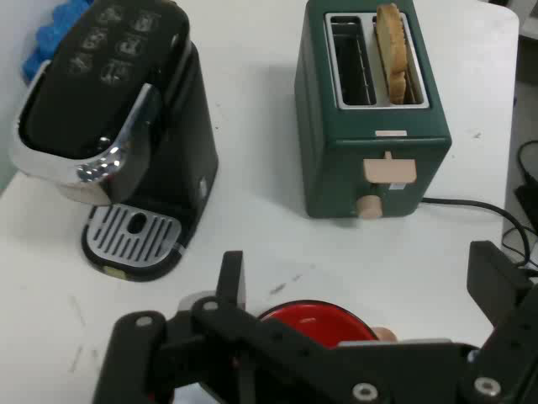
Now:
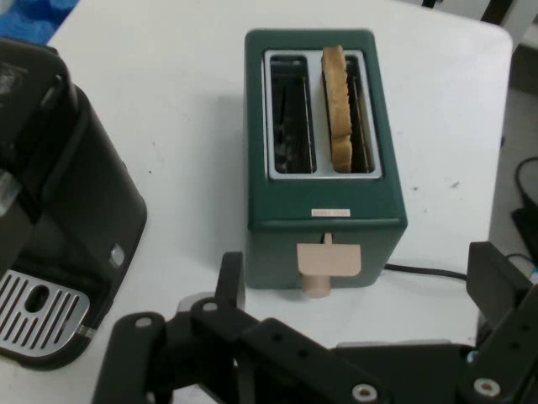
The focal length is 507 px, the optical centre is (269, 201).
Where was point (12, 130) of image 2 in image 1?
[157, 57]
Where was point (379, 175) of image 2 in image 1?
[427, 106]
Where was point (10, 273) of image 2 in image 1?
[113, 205]
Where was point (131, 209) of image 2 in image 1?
[211, 150]
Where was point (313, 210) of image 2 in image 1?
[376, 131]
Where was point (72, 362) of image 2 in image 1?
[167, 275]
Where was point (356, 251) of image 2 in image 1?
[411, 164]
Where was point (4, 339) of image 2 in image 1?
[112, 254]
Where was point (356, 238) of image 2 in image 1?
[411, 155]
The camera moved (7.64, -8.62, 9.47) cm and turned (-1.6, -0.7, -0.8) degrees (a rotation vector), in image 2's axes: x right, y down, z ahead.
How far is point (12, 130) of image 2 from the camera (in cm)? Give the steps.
Same point in image 1: (157, 57)
Lens distortion: small
Corrected for the turn = (157, 57) rotated by (1.6, 0.7, 0.8) degrees = (165, 40)
Disparity in x = 165 − 12 = 153 px
Pixels from centre = 165 − 269 = -104 px
Depth = (focal length × move right − pixels from centre × move ahead) ÷ disparity = (507 × 7.64 − (-104) × 9.47) ÷ 153 = (3873.48 − (-984.88)) ÷ 153 = 4858.36 ÷ 153 = 31.8 cm
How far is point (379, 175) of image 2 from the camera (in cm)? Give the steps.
Same point in image 1: (427, 106)
Lens distortion: small
Corrected for the turn = (427, 106) rotated by (1.6, 0.7, 0.8) degrees = (436, 93)
Disparity in y = 93 − 175 = -82 px
Pixels from centre = 93 − 201 = -108 px
Depth = (focal length × move down − pixels from centre × move ahead) ÷ disparity = (507 × (-8.62) − (-108) × 9.47) ÷ (-82) = (-4370.34 − (-1022.76)) ÷ (-82) = -3347.58 ÷ (-82) = 40.8 cm
